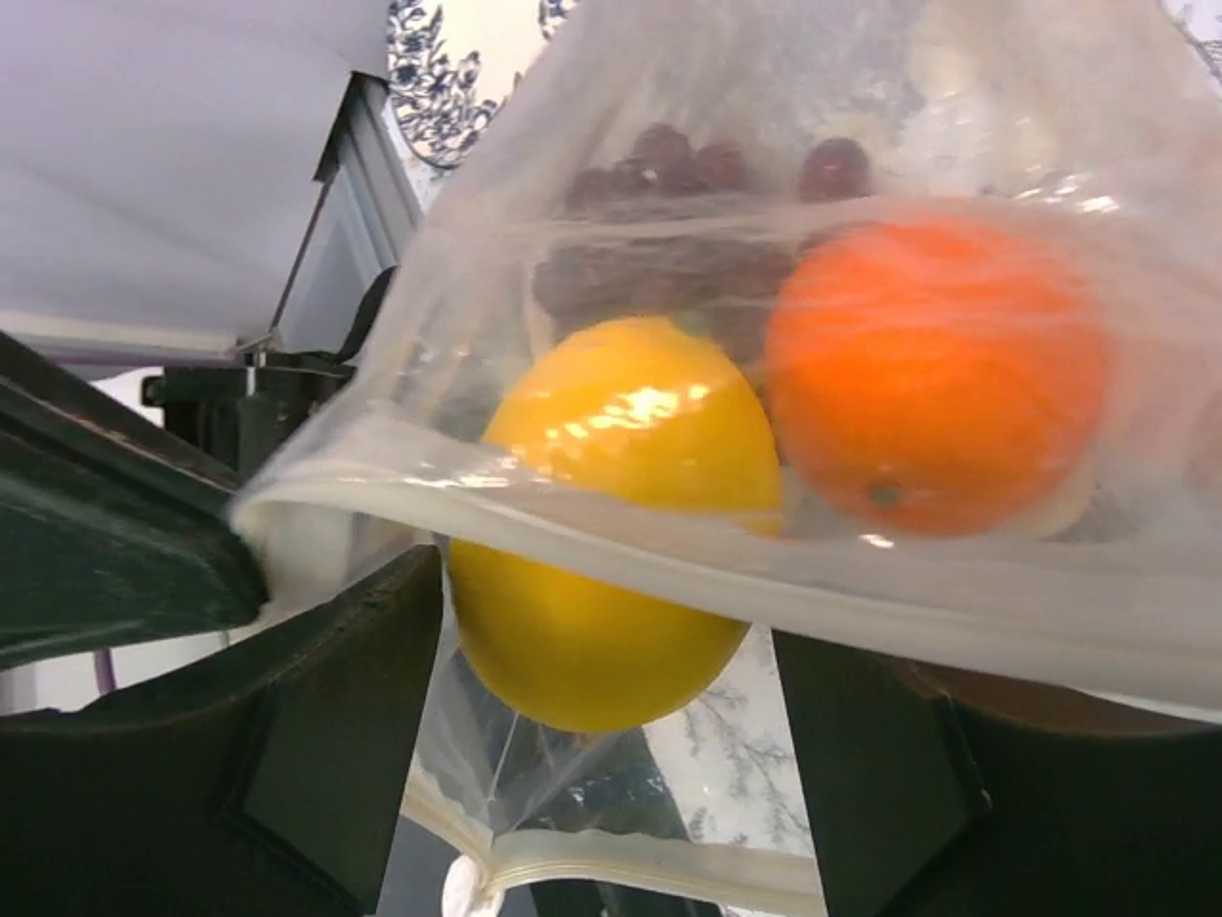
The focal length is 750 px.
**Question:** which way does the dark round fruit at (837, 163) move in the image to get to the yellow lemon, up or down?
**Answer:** down

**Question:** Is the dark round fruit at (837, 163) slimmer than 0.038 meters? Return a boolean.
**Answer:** true

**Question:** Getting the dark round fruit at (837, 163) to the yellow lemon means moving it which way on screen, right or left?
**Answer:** left

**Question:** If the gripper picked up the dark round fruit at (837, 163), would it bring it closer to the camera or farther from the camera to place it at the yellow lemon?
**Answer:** closer

